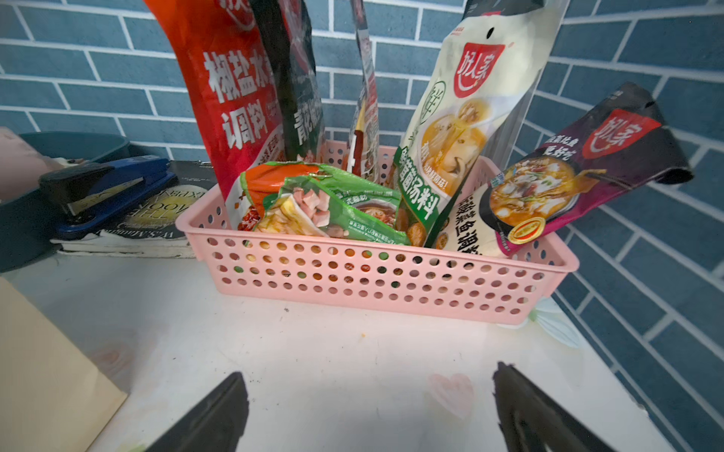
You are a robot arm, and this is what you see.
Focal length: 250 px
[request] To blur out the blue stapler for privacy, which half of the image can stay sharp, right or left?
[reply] Right
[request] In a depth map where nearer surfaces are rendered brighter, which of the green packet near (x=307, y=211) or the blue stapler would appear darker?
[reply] The blue stapler
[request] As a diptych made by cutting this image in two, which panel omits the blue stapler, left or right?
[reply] Right
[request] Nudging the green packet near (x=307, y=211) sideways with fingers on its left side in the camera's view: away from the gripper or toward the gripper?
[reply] Toward the gripper
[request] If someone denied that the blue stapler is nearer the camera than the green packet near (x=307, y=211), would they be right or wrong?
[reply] Right
